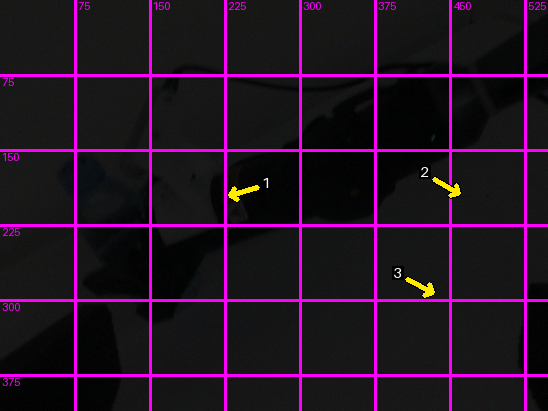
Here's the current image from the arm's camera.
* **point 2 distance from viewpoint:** 60cm
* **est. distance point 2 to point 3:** 15cm
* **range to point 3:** 50cm
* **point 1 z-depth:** 38cm
